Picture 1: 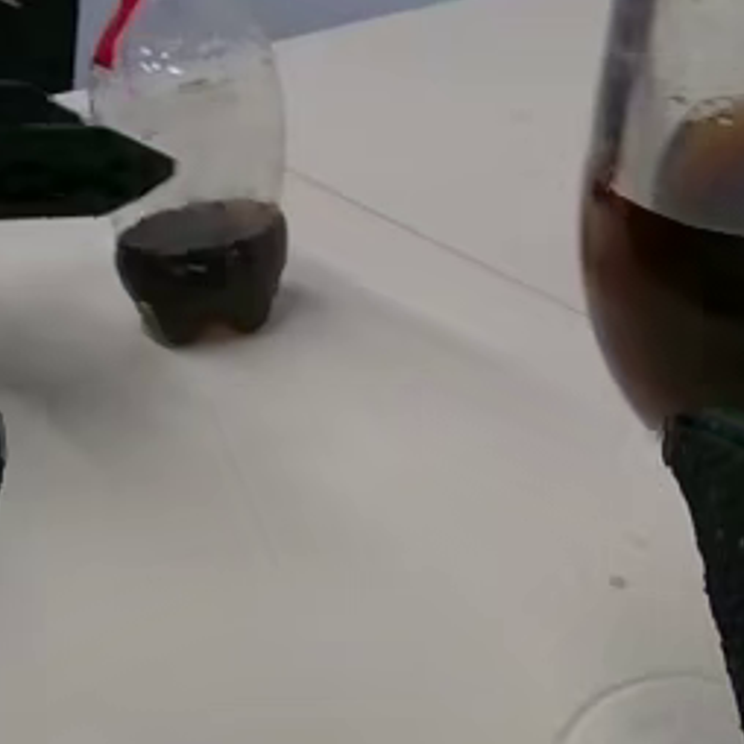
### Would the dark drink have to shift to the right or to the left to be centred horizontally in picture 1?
right

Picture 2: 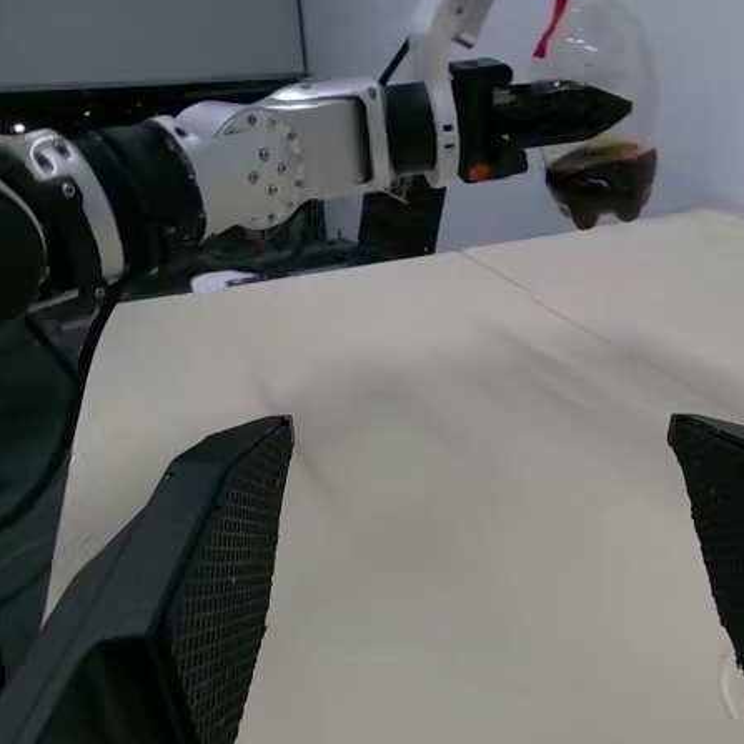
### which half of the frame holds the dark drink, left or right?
right

